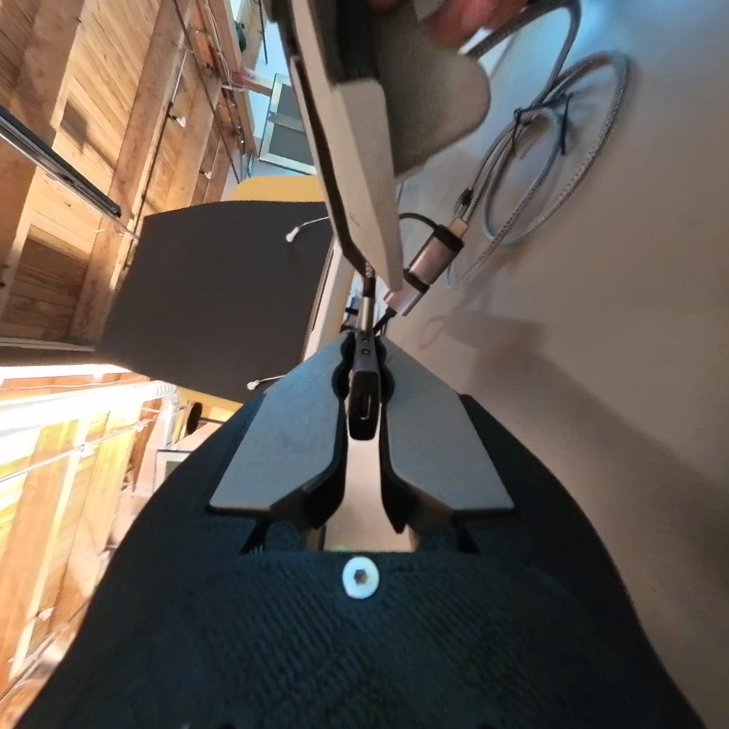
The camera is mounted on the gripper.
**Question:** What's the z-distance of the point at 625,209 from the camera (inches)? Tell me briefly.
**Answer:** That's 4.5 inches.

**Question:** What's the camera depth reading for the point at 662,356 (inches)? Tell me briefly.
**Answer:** The depth is 3.6 inches.

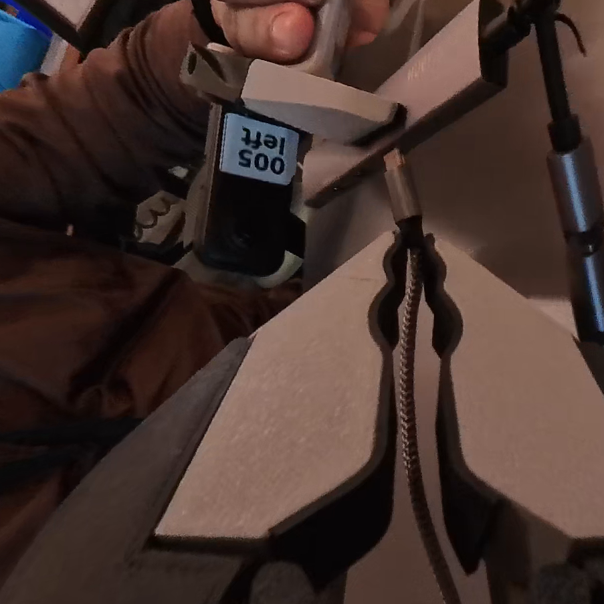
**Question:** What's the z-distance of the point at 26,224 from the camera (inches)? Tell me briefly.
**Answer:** That's 19.1 inches.

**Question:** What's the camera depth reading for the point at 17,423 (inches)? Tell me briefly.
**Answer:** The depth is 15.6 inches.

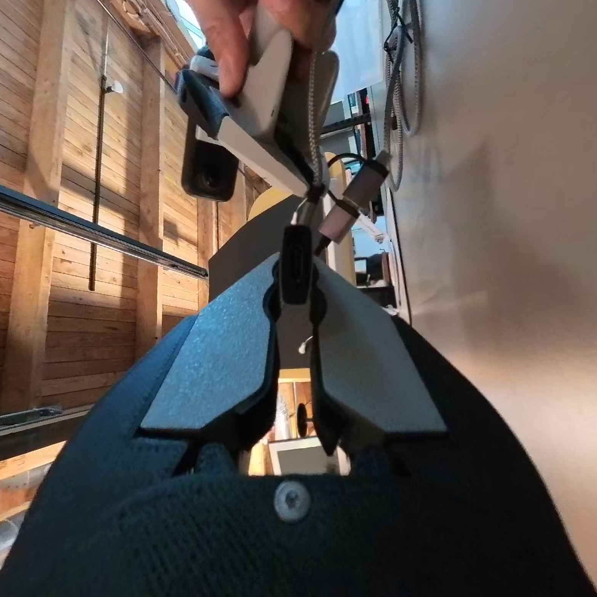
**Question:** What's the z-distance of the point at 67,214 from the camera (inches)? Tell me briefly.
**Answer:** That's 92.5 inches.

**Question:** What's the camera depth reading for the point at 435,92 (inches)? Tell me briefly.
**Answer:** The depth is 5.9 inches.

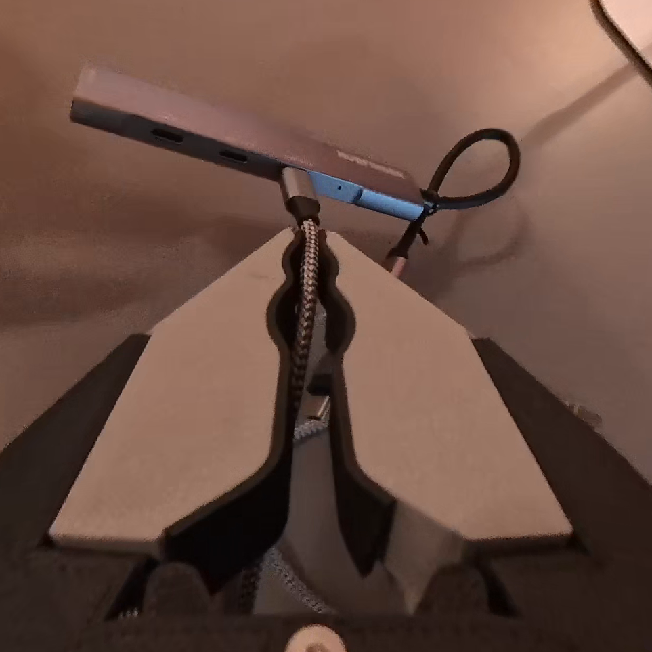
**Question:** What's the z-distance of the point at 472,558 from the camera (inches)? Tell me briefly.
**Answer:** That's 2.6 inches.

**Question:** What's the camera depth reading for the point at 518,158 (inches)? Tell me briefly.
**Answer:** The depth is 9.3 inches.

